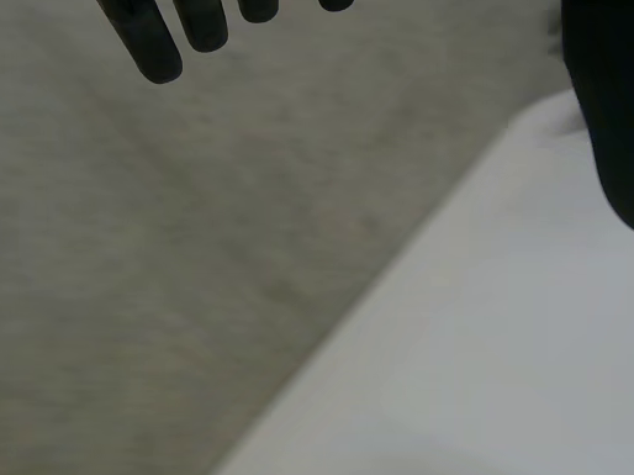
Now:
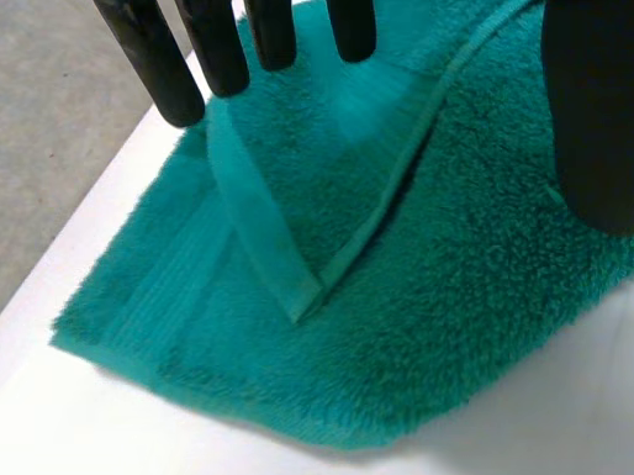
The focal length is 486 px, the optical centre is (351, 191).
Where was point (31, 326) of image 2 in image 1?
out of view
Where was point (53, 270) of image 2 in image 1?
out of view
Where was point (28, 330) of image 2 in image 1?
out of view
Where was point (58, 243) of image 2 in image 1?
out of view
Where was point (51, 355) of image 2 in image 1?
out of view
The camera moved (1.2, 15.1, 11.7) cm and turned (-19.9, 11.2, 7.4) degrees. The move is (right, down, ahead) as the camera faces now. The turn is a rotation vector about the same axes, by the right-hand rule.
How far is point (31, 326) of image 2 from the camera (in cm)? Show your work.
In image 1: out of view, so can't triangulate
Estimated depth ≈ 38.7 cm
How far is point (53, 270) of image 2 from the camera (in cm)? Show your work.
In image 1: out of view, so can't triangulate
Estimated depth ≈ 44.1 cm
